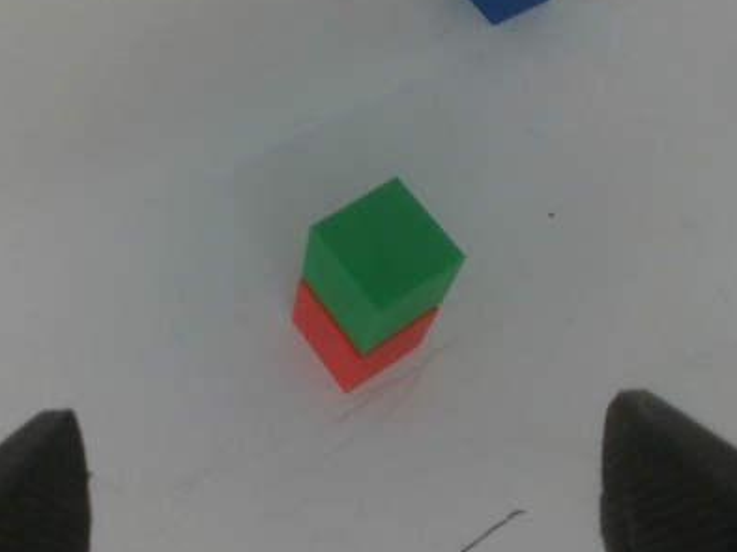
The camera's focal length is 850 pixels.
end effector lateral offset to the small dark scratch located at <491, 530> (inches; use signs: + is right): 3.0
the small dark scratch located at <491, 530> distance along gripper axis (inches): 9.0
